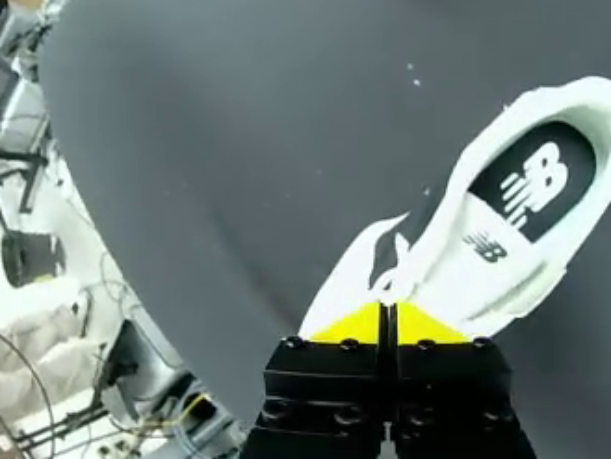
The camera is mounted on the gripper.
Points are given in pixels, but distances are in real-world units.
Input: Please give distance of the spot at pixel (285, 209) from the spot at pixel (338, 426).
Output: 26.1 cm
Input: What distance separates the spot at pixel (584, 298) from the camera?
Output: 23.9 cm
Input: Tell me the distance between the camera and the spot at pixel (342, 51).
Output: 29.7 cm
